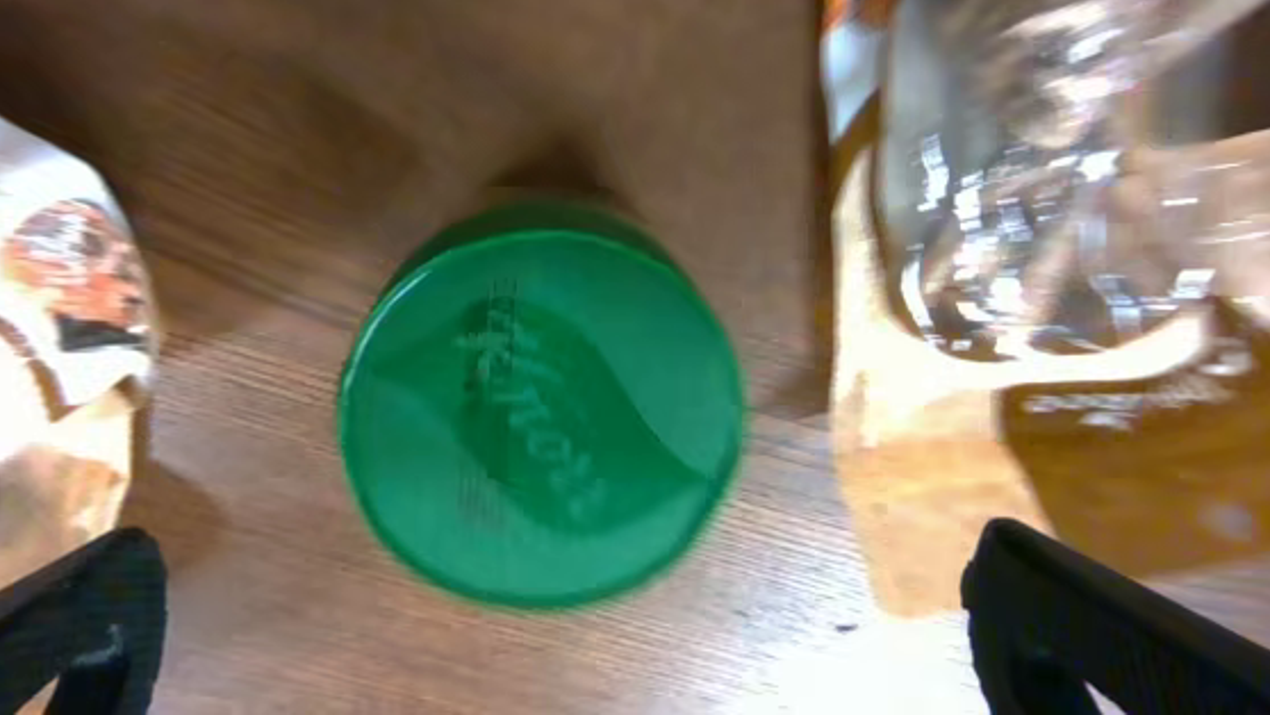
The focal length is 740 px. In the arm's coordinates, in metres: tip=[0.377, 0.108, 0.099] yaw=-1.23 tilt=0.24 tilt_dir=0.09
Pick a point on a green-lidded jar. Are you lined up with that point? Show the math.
Green-lidded jar: at (542, 395)
Spot straight below the gripper: (582, 480)
Offset right in the picture ≈ -0.006 m
Offset up in the picture ≈ 0.015 m
Picture right, in the arm's axes = (cos(yaw), sin(yaw)) = (cos(-1.23), sin(-1.23)) = (0.334, -0.942)
Picture up, in the arm's axes = (-sin(yaw), cos(yaw)) = (0.942, 0.334)
Move = offset right × picture right + offset up × picture up = -0.006 × (0.334, -0.942) + 0.015 × (0.942, 0.334) = (0.012, 0.011) m
Target = tip + move = (0.377, 0.108) + (0.012, 0.011) = (0.389, 0.119) m
Length of the move = √(0.012² + 0.011²) = 0.016 m
Lined up (within 0.02 m)? 0.016 < 0.02, so yes
